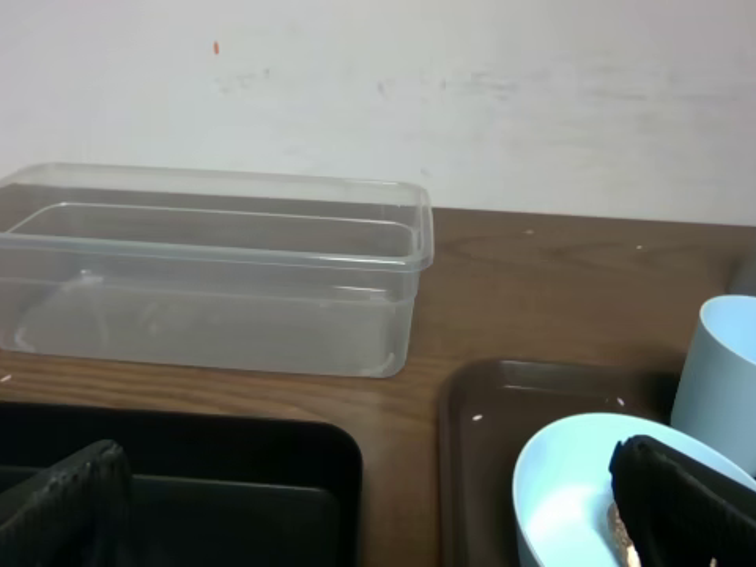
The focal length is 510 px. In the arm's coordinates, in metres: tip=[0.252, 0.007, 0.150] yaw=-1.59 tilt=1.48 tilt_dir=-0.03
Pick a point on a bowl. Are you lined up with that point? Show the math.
Bowl: pixel (575, 489)
Where the gripper would land, going straight down: below the image
Error right in the image ≈ 0.118 m
Error up in the image ≈ 0.110 m
Image right, in the arm's axes = (cos(yaw), sin(yaw)) = (cos(-1.59), sin(-1.59)) = (-0.019, -1.000)
Image up, in the arm's axes = (-sin(yaw), cos(yaw)) = (1.000, -0.019)
Move = error right × image right + error up × image up = 0.118 × (-0.019, -1.000) + 0.110 × (1.000, -0.019) = (0.108, -0.120) m
Target = tip + move = (0.252, 0.007) + (0.108, -0.120) = (0.360, -0.113) m
Distance to move = √(0.108² + (-0.120)²) = 0.161 m
Lined up (within 0.02 m)? 0.161 ≥ 0.02, so no
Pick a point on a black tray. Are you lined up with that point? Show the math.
Black tray: pixel (181, 473)
Where the gripper would land, going straight down: below the image
Error right in the image ≈ -0.093 m
Error up in the image ≈ 0.119 m
Image right, in the arm's axes = (cos(yaw), sin(yaw)) = (cos(-1.59), sin(-1.59)) = (-0.019, -1.000)
Image up, in the arm's axes = (-sin(yaw), cos(yaw)) = (1.000, -0.019)
Move = error right × image right + error up × image up = -0.093 × (-0.019, -1.000) + 0.119 × (1.000, -0.019) = (0.121, 0.091) m
Target = tip + move = (0.252, 0.007) + (0.121, 0.091) = (0.373, 0.098) m
Distance to move = √(0.121² + 0.091²) = 0.151 m
Lined up (within 0.02 m)? 0.151 ≥ 0.02, so no
